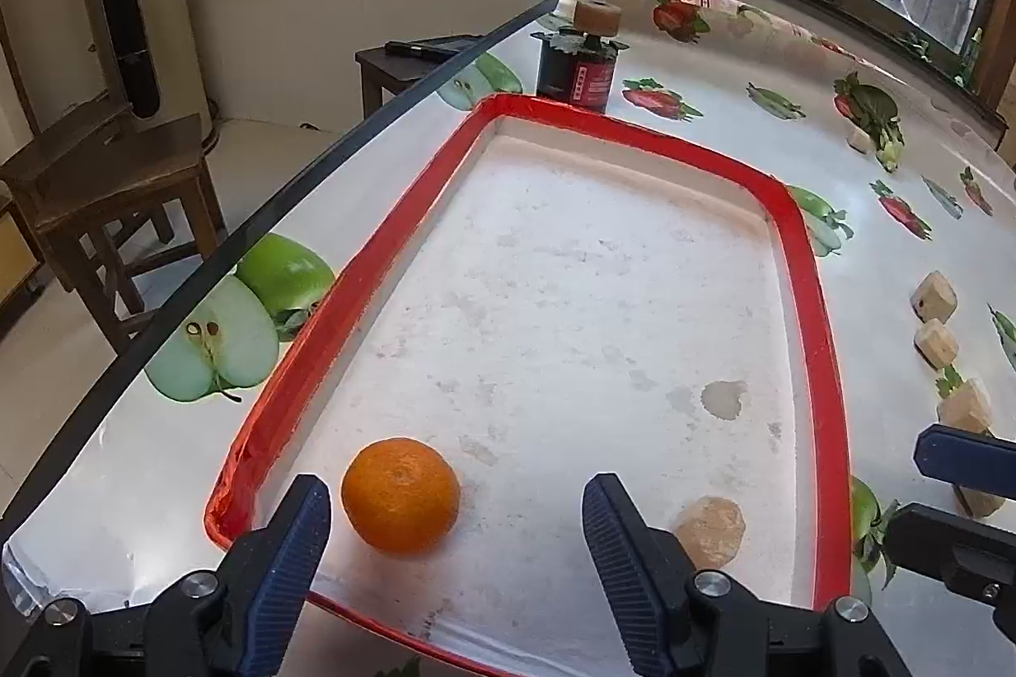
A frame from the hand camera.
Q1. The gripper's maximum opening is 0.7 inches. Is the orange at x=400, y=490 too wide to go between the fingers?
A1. yes

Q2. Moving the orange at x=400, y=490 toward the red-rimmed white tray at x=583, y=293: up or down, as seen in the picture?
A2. up

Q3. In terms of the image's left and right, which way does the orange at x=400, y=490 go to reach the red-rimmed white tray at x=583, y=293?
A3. right

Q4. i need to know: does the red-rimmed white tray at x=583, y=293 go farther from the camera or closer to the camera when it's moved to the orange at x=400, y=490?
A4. closer

